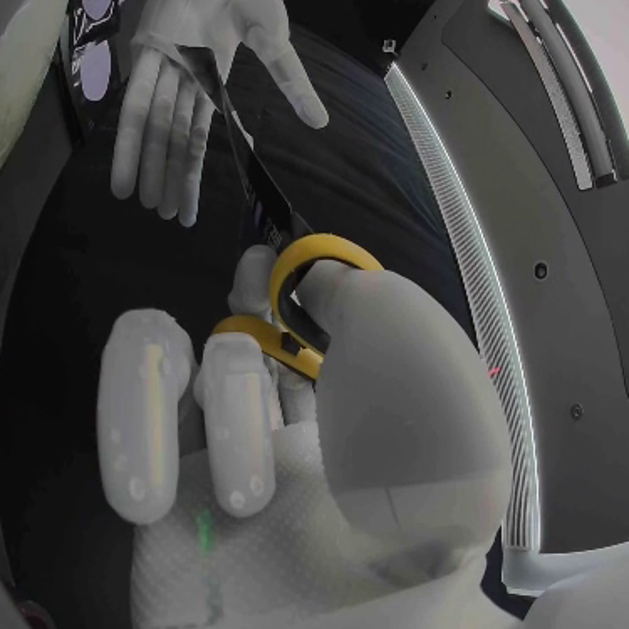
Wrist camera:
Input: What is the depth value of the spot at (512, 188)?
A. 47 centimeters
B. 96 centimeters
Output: B.
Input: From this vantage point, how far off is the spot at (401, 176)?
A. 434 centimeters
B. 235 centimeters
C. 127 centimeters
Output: C.
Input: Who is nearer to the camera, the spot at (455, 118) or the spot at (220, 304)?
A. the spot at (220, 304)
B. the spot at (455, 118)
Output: A.
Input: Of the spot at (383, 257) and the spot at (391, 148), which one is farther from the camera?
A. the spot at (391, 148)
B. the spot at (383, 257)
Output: A.
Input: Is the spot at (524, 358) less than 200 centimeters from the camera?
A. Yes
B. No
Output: A.
